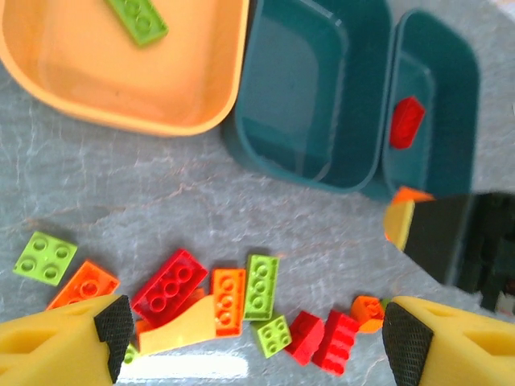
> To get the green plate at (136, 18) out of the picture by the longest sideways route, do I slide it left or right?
right
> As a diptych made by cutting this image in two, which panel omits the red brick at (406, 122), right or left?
left
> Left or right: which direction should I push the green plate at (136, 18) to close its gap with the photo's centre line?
right
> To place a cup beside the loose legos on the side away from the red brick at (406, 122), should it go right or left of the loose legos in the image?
left
